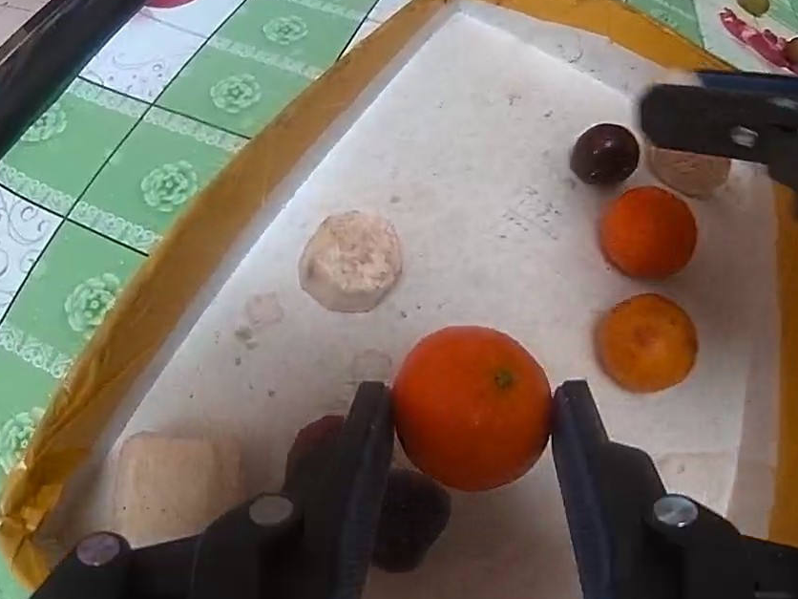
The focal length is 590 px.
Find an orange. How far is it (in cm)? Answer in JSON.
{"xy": [470, 392], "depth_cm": 10.7}
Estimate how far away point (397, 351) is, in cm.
17.5
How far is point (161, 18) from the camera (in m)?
0.226
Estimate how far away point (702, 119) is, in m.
0.144
